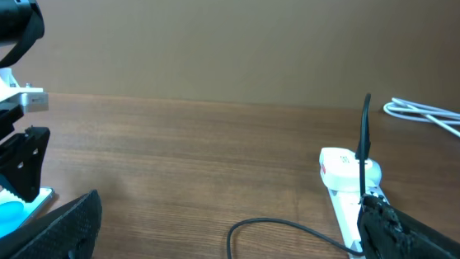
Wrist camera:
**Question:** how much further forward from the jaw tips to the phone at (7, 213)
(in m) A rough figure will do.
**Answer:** Approximately 0.16 m.

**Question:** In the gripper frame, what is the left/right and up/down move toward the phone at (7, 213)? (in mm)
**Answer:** Left 264 mm, down 169 mm.

